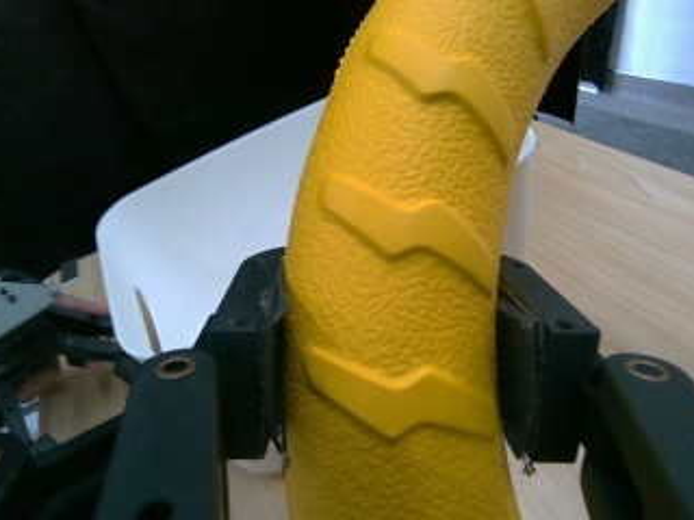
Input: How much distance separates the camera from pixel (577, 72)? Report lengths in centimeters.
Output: Around 123.2 cm.
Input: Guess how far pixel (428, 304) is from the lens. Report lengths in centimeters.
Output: It's about 6.6 cm away.
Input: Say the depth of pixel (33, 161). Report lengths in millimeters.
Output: It's about 1152 mm away.
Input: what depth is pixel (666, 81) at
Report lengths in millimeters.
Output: I'd estimate 1531 mm.
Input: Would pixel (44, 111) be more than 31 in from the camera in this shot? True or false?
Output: True.
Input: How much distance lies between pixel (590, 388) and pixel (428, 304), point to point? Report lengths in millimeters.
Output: Close to 27 mm.
